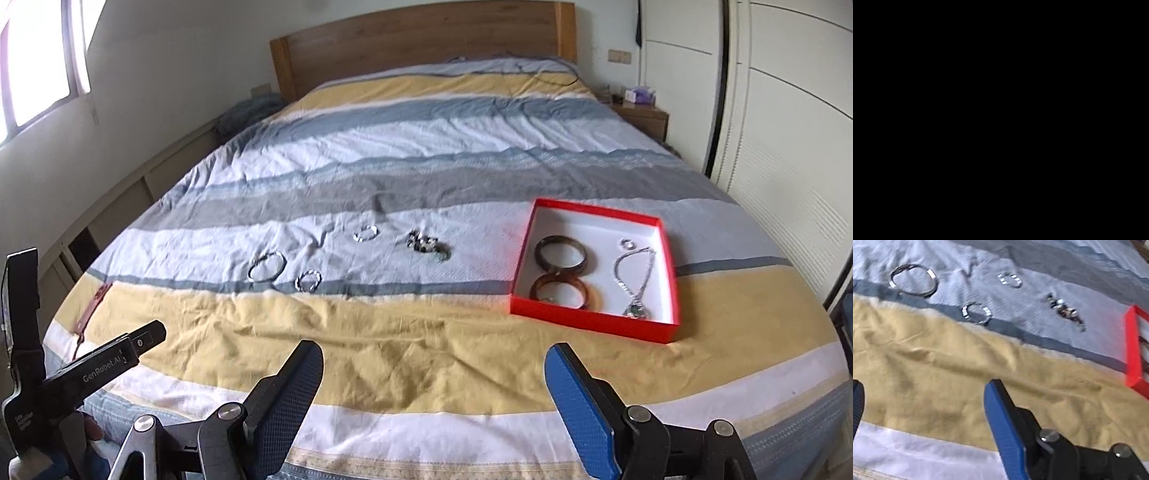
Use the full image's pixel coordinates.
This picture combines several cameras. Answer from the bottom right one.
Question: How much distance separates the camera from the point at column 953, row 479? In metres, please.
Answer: 0.219m.

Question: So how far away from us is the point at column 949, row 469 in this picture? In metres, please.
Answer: 0.225m.

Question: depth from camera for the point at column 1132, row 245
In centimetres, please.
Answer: 114.6cm.

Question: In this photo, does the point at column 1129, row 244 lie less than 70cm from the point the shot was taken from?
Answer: No.

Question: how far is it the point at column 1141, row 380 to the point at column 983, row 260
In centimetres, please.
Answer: 34.7cm.

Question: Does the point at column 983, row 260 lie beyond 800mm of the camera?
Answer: No.

